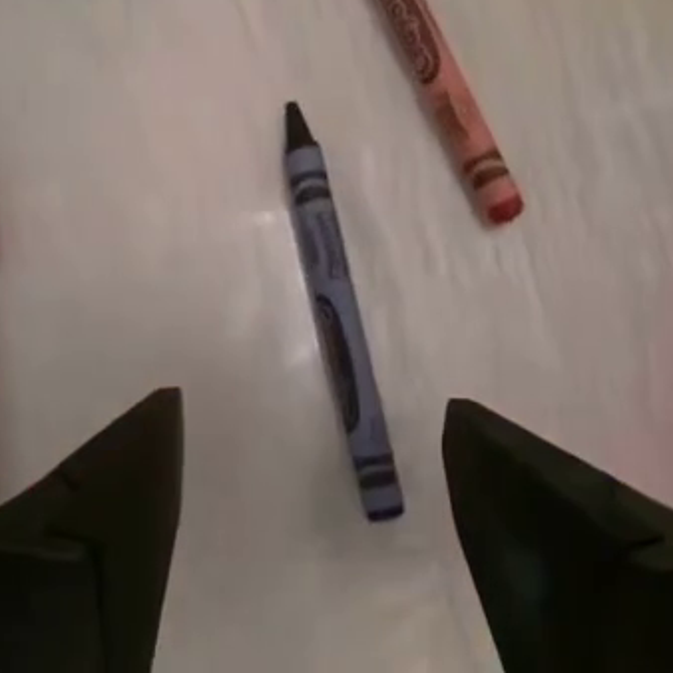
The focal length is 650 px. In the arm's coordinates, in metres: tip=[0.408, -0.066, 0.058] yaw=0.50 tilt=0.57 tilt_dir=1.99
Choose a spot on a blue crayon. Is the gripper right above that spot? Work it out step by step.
Blue crayon: pixel (335, 315)
Spot straight below the gripper: (290, 436)
Error right in the image: about 0.010 m
Error up in the image: about 0.027 m
Image right, in the arm's axes = (cos(yaw), sin(yaw)) = (cos(0.50), sin(0.50)) = (0.878, 0.479)
Image up, in the arm's axes = (-sin(yaw), cos(yaw)) = (-0.479, 0.878)
Move = error right * image right + error up * image up = 0.010 * (0.878, 0.479) + 0.027 * (-0.479, 0.878) = (-0.004, 0.028) m
Goal = tip + move = (0.408, -0.066) + (-0.004, 0.028) = (0.404, -0.038) m
Distance to move = sqrt((-0.004)^2 + 0.028^2) = 0.028 m
Lined up (within 0.02 m)? 0.028 >= 0.02, so no
